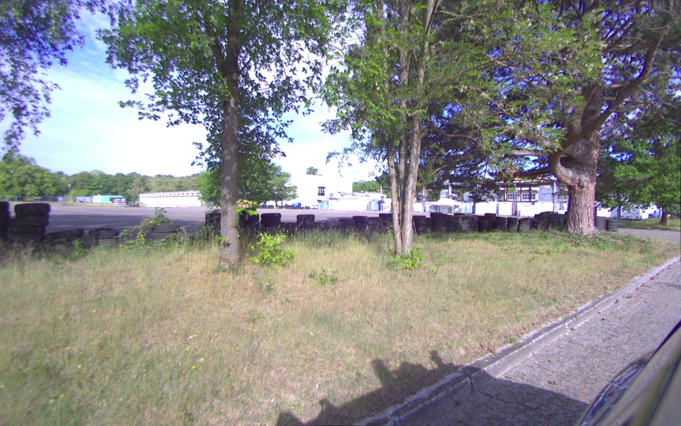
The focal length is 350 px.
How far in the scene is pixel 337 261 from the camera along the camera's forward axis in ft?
24.3

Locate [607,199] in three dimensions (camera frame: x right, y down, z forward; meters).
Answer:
(24.84, -0.82, 32.21)

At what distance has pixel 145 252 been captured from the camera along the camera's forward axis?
24.8 ft

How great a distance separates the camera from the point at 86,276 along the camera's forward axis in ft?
17.5

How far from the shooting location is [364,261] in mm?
7005

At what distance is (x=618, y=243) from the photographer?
12.1m

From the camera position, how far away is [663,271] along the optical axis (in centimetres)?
876

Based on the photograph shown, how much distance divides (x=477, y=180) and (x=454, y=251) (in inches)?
532

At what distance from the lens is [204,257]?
7.01 m

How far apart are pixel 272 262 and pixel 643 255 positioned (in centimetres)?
1116

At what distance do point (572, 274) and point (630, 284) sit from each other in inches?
54.9

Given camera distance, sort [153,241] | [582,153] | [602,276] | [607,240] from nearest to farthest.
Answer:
[602,276]
[153,241]
[607,240]
[582,153]

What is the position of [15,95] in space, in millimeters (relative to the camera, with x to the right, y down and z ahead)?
(-5227, -1781, 5739)

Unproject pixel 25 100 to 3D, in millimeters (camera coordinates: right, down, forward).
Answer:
(-5026, -1675, 5689)

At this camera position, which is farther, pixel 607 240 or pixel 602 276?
pixel 607 240

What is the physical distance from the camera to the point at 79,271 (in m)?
5.76

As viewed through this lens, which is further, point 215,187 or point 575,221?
point 575,221

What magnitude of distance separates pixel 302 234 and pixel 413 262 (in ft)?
12.4

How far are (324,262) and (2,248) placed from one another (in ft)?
18.8

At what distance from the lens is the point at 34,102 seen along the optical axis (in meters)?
5.88

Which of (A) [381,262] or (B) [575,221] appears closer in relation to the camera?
(A) [381,262]

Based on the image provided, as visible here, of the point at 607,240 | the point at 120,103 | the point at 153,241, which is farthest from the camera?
the point at 607,240

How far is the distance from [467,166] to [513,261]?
1050cm
